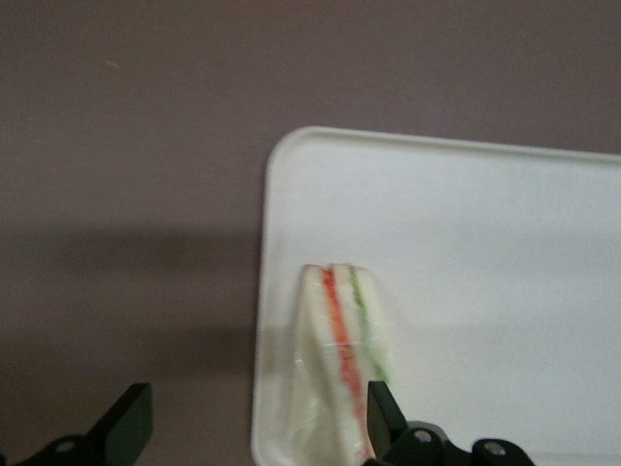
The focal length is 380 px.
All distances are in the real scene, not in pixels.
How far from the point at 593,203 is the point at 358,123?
198mm

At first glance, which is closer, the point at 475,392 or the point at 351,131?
the point at 351,131

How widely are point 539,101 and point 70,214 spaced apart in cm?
35.8

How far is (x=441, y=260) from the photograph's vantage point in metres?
0.289

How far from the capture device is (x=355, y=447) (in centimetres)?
25.1

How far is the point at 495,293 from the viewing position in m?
0.295

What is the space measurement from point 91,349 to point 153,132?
0.164 meters

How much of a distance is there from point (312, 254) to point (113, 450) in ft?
0.611

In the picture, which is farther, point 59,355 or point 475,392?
point 475,392

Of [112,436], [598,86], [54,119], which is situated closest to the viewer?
[112,436]

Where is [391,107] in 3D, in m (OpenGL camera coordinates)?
(0.058, 0.096, -0.277)

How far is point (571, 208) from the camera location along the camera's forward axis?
0.967 feet

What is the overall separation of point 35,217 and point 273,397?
0.215 meters

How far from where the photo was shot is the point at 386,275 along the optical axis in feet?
0.940

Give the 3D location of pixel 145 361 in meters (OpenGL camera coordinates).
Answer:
(-0.125, -0.092, -0.279)

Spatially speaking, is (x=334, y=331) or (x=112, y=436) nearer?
(x=112, y=436)

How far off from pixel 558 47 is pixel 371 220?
0.639 feet

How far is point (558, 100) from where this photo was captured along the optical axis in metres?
0.288

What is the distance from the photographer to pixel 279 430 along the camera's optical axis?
0.942ft

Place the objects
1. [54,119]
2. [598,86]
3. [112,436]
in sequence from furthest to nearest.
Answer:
[598,86] → [54,119] → [112,436]

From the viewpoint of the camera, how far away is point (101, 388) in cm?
27.8

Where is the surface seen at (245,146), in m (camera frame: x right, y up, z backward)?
(-0.049, 0.066, -0.271)

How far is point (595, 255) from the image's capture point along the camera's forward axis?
300 mm
